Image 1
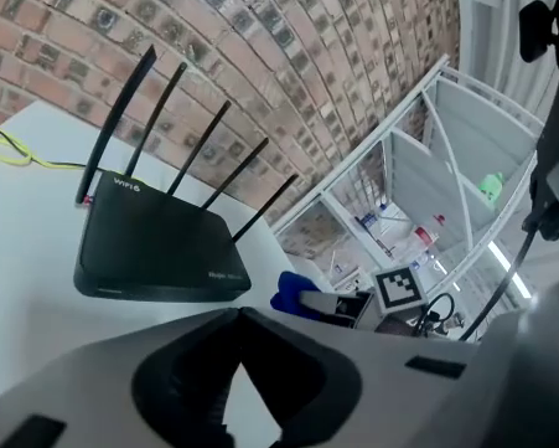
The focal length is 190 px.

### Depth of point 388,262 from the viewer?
~64.8 cm

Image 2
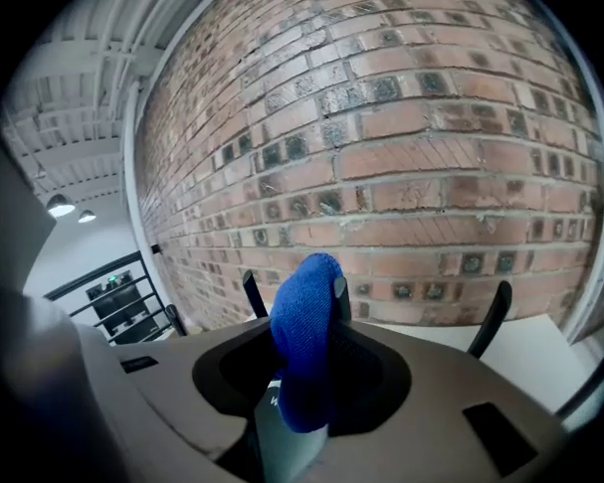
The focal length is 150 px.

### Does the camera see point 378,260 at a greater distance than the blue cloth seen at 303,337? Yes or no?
Yes

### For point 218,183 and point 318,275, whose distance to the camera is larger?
Point 218,183

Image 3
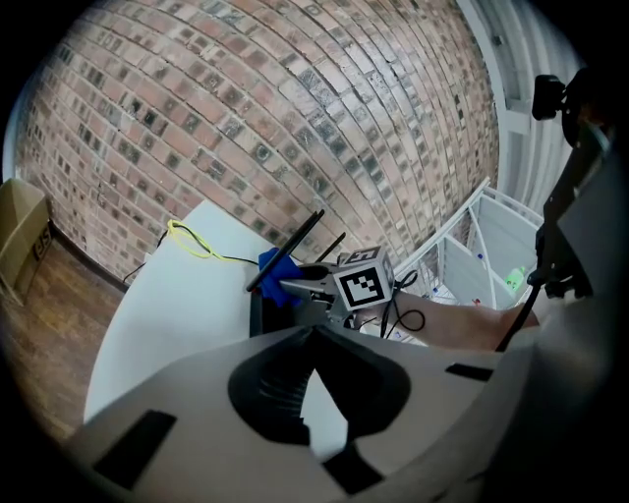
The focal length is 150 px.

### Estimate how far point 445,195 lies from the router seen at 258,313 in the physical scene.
~102.6 cm

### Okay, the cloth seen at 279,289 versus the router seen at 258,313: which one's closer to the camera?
The router

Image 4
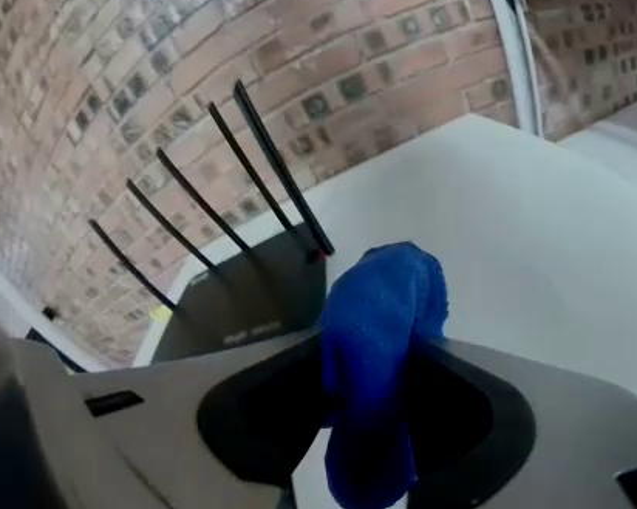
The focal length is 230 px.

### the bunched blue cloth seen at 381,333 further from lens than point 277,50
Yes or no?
No

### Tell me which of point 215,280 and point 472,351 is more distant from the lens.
Point 215,280

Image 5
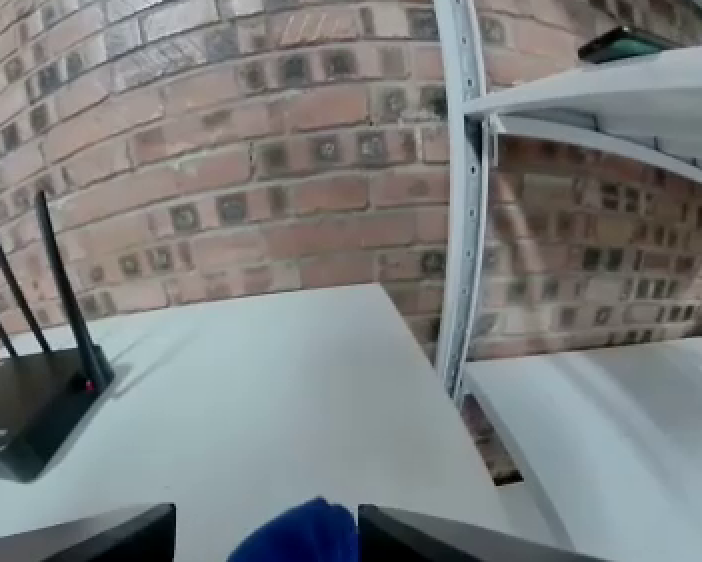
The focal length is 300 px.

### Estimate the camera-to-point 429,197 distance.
~49.8 cm

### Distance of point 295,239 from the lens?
~48.9 cm

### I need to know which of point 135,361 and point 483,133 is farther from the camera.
Point 483,133

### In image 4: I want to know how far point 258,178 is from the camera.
~30.3 cm

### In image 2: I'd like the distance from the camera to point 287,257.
~36.9 cm

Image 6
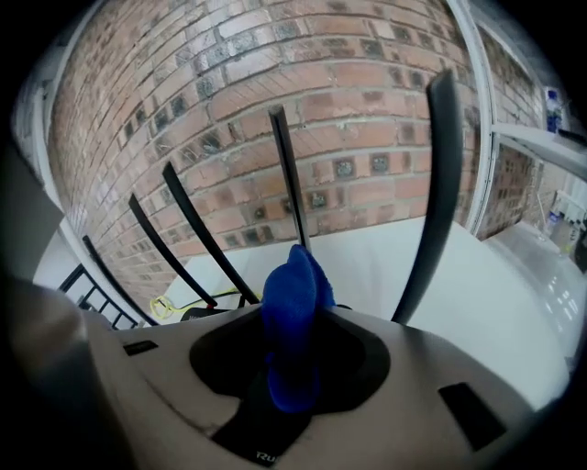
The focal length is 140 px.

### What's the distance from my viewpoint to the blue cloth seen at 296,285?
~9.1 cm

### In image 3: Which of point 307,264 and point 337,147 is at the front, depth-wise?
Point 307,264

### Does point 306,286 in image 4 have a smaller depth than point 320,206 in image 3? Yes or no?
Yes

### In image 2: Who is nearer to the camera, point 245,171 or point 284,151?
Point 284,151

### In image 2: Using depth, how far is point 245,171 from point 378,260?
~37.3 cm

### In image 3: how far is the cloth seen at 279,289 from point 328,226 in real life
~36.1 cm

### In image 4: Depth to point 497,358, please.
~6.6 cm

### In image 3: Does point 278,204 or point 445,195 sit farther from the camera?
Point 445,195

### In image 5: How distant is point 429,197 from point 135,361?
~49.5 cm

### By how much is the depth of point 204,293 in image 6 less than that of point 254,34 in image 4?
13.7 cm

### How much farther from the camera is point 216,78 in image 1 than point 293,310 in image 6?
27.4 cm

